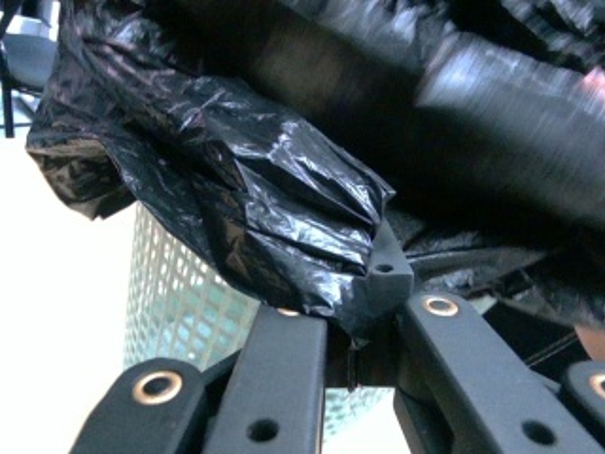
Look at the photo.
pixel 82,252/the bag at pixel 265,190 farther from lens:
pixel 82,252
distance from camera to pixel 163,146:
10 centimeters
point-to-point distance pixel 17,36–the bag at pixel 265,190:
167 centimeters
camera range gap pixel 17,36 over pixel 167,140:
124 centimeters
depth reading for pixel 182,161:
9 centimeters
